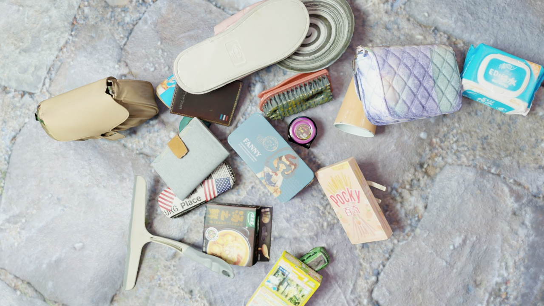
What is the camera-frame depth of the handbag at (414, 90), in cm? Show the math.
Edges: (352, 80), (460, 80)
True size parallel to the image plane ≈ 19.0 cm
Size in the image = 460 − 352 = 108 px
Focal length ≈ 390 px
Depth = focal length × true size / size in the image = 390 × 19.0 / 108 = 68.6 cm
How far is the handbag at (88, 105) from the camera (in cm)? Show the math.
Edges: (42, 127), (153, 88)
True size parallel to the image plane ≈ 22.4 cm
Size in the image = √((153 − 42)² + (127 − 88)²) = 118 px
Depth = focal length × true size / size in the image = 390 × 22.4 / 118 = 74.0 cm
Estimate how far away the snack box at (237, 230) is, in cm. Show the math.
Edges: (203, 234), (271, 234)
True size parallel to the image plane ≈ 13.3 cm
Size in the image = 271 − 203 = 68 px
Depth = focal length × true size / size in the image = 390 × 13.3 / 68 = 76.3 cm
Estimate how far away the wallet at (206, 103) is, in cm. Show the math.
Edges: (171, 103), (237, 103)
True size parallel to the image plane ≈ 12.7 cm
Size in the image = 237 − 171 = 66 px
Depth = focal length × true size / size in the image = 390 × 12.7 / 66 = 75.0 cm
